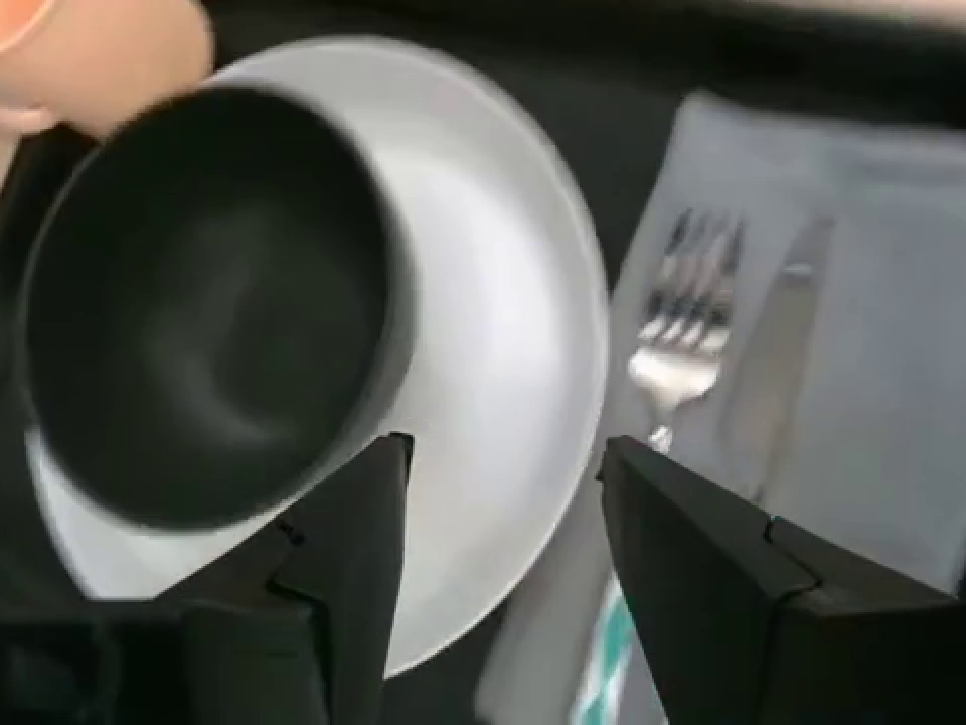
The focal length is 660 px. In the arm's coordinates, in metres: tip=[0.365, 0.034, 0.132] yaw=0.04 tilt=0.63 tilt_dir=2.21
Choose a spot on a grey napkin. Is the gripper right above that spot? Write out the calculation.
Grey napkin: at (942, 345)
Where the gripper would land: (626, 464)
Gap right in the image ≈ 0.095 m
Gap up in the image ≈ 0.035 m
Image right, in the arm's axes = (cos(yaw), sin(yaw)) = (cos(0.04), sin(0.04)) = (0.999, 0.040)
Image up, in the arm's axes = (-sin(yaw), cos(yaw)) = (-0.040, 0.999)
Move = gap right × image right + gap up × image up = 0.095 × (0.999, 0.040) + 0.035 × (-0.040, 0.999) = (0.094, 0.039) m
Target = tip + move = (0.365, 0.034) + (0.094, 0.039) = (0.459, 0.073) m
Distance to move = √(0.094² + 0.039²) = 0.102 m
Lined up (within 0.02 m)? 0.102 ≥ 0.02, so no
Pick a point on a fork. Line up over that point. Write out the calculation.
Fork: at (681, 321)
Where the gripper would land: (626, 464)
Gap right in the image ≈ 0.020 m
Gap up in the image ≈ 0.049 m
Image right, in the arm's axes = (cos(yaw), sin(yaw)) = (cos(0.04), sin(0.04)) = (0.999, 0.040)
Image up, in the arm's axes = (-sin(yaw), cos(yaw)) = (-0.040, 0.999)
Move = gap right × image right + gap up × image up = 0.020 × (0.999, 0.040) + 0.049 × (-0.040, 0.999) = (0.018, 0.050) m
Target = tip + move = (0.365, 0.034) + (0.018, 0.050) = (0.383, 0.084) m
Distance to move = √(0.018² + 0.050²) = 0.053 m
Already lined up (within 0.02 m)? 0.053 ≥ 0.02, so no
